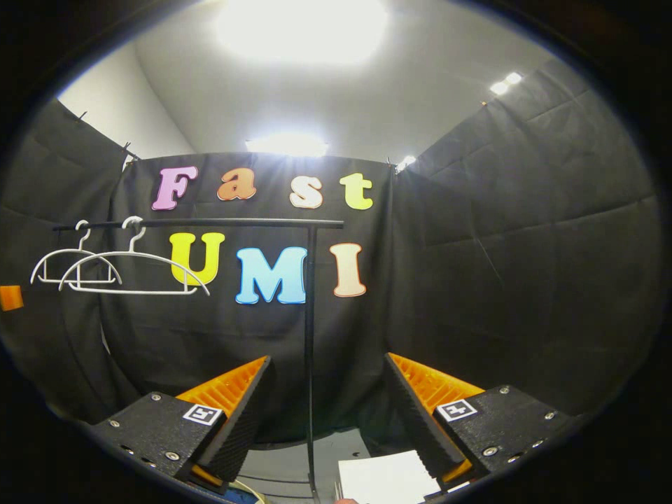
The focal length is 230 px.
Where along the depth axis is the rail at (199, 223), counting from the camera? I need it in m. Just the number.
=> 0.361
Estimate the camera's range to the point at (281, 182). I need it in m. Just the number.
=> 1.184
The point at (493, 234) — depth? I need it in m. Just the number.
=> 0.591
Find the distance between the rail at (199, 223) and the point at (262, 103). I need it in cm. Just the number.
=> 244.7
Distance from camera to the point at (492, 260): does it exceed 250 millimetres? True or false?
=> True.
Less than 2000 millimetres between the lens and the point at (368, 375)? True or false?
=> True.
